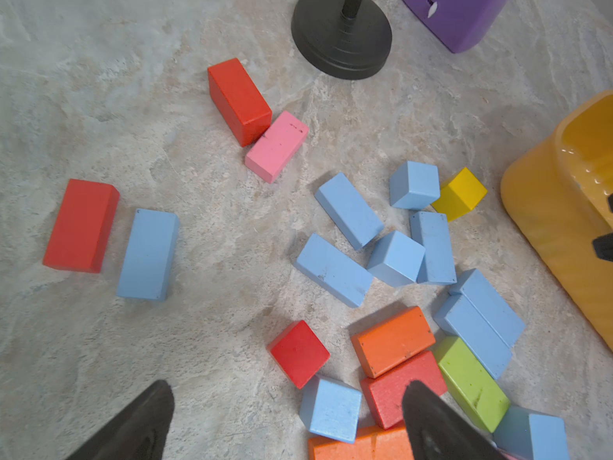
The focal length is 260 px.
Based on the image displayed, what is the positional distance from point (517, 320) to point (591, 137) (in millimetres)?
219

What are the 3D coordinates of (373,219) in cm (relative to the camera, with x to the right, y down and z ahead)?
(5.4, -0.8, 22.2)

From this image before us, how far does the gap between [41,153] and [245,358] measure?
0.210 meters

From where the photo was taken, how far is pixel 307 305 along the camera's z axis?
0.665 feet

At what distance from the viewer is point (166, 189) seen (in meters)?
0.202

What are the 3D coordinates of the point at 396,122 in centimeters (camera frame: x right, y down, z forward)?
(9.0, -10.2, 27.9)

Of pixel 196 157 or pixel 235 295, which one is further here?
pixel 196 157

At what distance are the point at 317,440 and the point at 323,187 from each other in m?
0.170

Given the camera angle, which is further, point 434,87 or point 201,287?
point 434,87

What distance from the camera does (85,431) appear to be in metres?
0.147

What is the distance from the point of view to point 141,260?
171mm

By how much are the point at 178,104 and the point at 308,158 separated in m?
0.122

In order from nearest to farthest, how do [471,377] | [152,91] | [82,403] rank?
[82,403] → [471,377] → [152,91]

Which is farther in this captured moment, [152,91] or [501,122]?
[501,122]

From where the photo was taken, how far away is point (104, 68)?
220mm

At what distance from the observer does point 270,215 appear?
21.7 centimetres

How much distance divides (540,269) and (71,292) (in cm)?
39.5

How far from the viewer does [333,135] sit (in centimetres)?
25.6

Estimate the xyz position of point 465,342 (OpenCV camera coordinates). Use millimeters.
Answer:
(122, 82, 211)

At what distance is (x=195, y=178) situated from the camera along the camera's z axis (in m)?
0.210

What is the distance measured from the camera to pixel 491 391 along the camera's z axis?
20.4 centimetres

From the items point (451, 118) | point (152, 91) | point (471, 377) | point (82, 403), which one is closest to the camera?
point (82, 403)

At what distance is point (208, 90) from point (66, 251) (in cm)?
16.6
